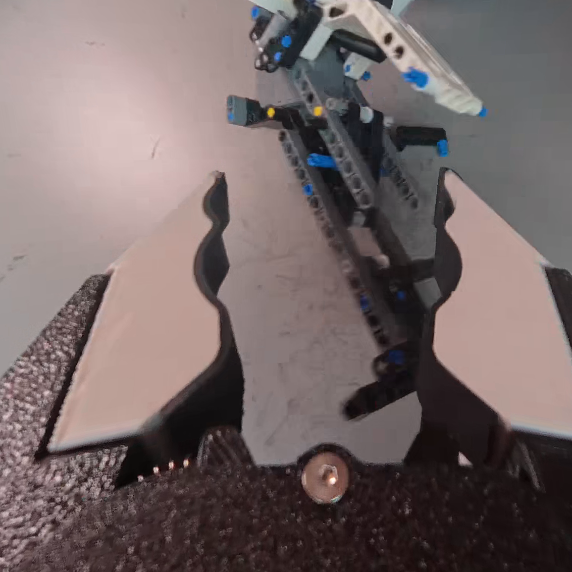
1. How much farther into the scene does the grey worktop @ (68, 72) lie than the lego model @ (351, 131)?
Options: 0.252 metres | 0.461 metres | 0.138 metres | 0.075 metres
0.138 metres
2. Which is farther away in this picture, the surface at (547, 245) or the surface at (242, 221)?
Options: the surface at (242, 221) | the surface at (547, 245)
the surface at (242, 221)
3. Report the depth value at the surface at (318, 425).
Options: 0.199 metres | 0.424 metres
0.199 metres
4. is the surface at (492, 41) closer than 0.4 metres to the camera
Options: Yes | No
Yes
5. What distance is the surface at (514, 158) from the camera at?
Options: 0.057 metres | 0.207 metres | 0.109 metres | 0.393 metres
0.207 metres
